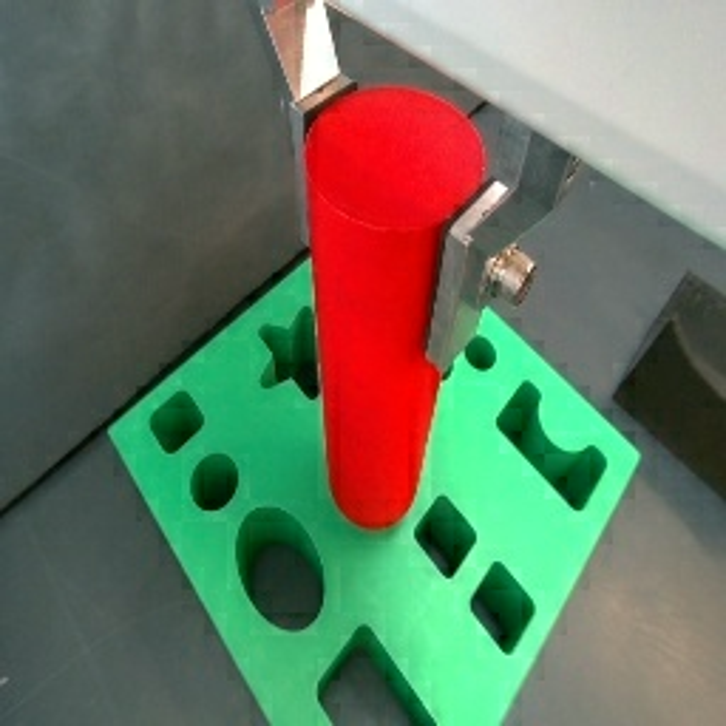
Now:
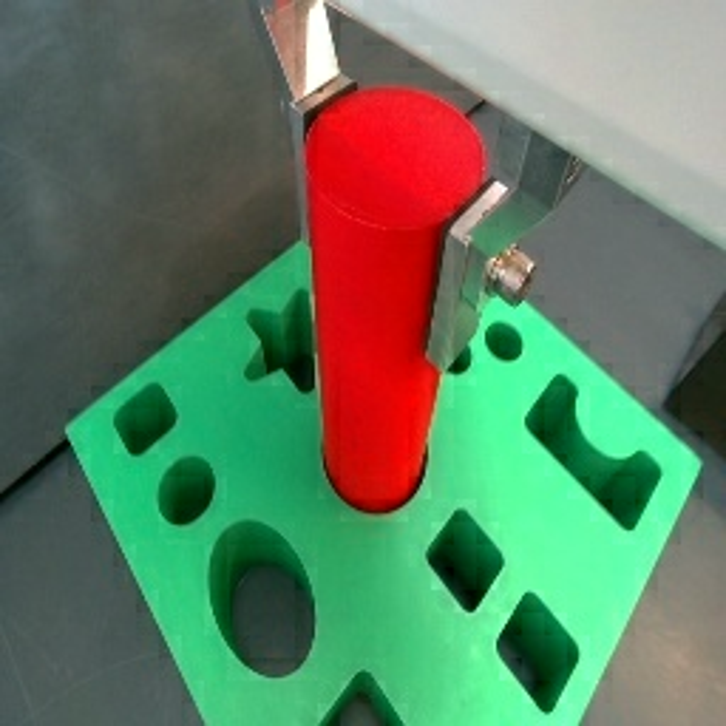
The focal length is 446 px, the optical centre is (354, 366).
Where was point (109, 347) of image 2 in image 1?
[135, 353]
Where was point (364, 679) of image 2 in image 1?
[364, 633]
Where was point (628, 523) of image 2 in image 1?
[577, 505]
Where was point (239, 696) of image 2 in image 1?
[265, 646]
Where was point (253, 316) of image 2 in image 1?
[265, 331]
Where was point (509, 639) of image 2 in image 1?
[480, 599]
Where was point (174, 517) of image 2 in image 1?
[204, 504]
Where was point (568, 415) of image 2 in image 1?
[532, 416]
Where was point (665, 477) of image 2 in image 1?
[609, 468]
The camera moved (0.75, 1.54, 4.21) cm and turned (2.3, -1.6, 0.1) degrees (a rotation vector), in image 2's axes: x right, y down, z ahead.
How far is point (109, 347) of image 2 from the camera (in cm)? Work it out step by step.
In image 1: (135, 353)
Lens distortion: small
Corrected for the turn = (135, 353) rotated by (-2.3, 1.6, -0.1) degrees = (150, 371)
Disparity in x = 150 - 109 = 41 px
Pixels from centre = 150 - 354 = -204 px
Depth = (focal length × move right - pixels from centre × move ahead) / disparity = (446 × 0.75 - (-204) × 4.21) / 41 = (334.5 - (-858.84)) / 41 = 1193.34 / 41 = 29.1 cm
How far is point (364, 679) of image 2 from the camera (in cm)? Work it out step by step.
In image 1: (364, 633)
Lens distortion: small, but non-square pixels can throw off triangulation
Estimated depth ≈ 19.0 cm
